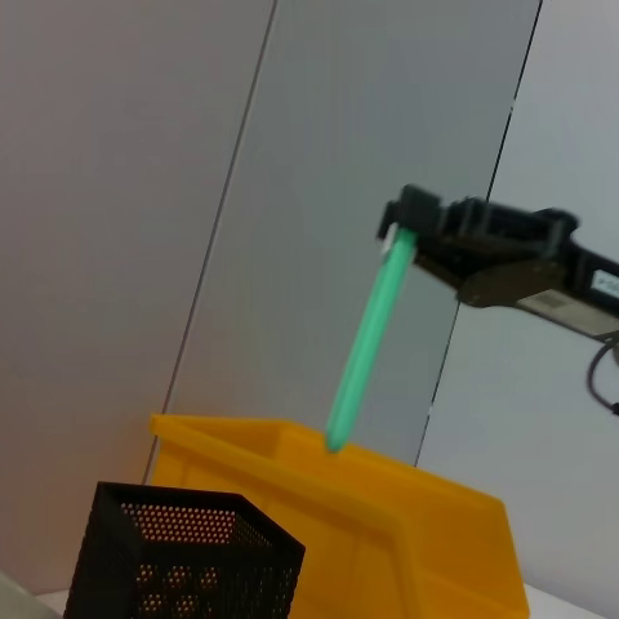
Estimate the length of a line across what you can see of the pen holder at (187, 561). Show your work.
Physical span ≈ 9.8 cm
Opposite edges: (80, 550), (304, 550)
Span in pixels = 304 − 80 = 224 px
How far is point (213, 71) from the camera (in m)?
0.499
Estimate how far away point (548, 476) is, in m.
0.808
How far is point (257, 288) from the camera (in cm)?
57.8
